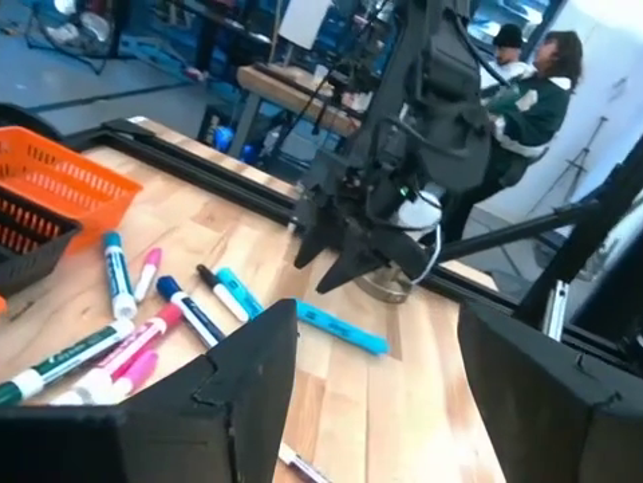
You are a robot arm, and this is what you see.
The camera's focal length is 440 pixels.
Work out how the tool tip must move in its own frame to touch the green marker @ (46, 373). No need to be exact. Tell me briefly.
It needs 21 centimetres left, 12 centimetres down and 14 centimetres forward.
Please find the distance between the blue marker @ (170, 290) and the gripper's fingertips. No need to be exact. Tell me briefly.
Something like 35 centimetres.
